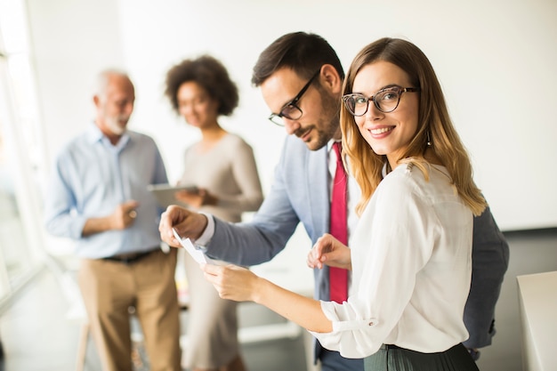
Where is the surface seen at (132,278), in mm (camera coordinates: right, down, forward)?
(-773, 489, 2439)

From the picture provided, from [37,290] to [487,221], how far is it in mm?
5007

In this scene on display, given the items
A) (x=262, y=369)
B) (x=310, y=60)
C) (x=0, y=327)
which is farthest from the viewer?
(x=0, y=327)

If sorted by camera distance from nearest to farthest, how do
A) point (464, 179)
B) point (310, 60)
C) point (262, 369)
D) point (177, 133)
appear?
point (464, 179) → point (310, 60) → point (177, 133) → point (262, 369)

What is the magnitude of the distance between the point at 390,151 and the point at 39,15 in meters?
2.27

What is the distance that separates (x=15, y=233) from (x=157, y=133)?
3702mm

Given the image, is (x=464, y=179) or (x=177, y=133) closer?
(x=464, y=179)

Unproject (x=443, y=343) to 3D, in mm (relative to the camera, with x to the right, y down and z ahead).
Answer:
(361, 347, 1011)

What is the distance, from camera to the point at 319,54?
128 centimetres

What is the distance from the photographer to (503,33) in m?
1.29

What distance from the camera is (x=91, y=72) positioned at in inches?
102

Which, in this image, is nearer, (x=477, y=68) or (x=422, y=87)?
(x=422, y=87)

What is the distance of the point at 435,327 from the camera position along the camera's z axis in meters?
0.99

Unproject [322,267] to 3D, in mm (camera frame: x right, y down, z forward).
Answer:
(130, 242, 1366)

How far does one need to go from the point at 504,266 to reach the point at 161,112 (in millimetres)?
1803

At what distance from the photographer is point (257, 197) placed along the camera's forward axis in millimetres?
2014

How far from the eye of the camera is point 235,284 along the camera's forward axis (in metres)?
1.03

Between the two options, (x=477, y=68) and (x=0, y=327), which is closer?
(x=477, y=68)

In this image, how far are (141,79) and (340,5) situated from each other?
136cm

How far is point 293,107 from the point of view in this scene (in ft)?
4.20

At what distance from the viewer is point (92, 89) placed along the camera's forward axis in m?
2.54

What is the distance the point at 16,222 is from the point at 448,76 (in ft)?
17.2

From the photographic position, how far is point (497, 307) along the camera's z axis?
135 cm
